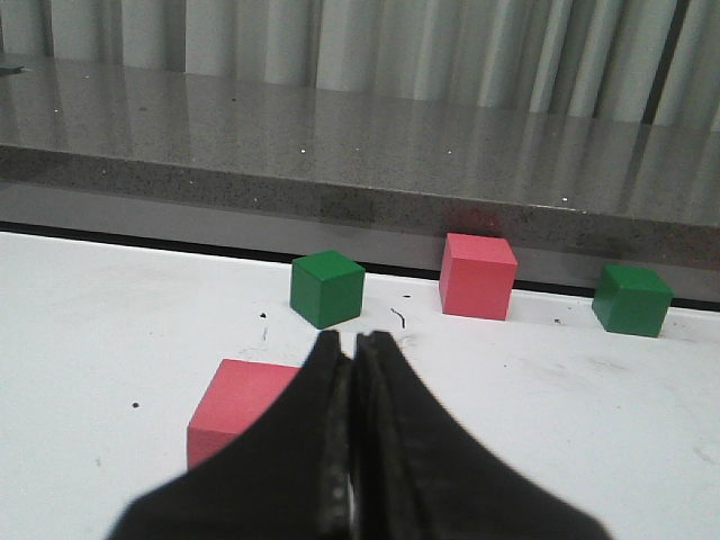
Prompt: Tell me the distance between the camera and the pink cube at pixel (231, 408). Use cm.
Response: 29.4 cm

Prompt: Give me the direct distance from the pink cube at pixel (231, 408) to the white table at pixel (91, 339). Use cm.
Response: 20.5 cm

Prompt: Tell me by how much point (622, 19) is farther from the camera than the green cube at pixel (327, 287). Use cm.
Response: 62.1 cm

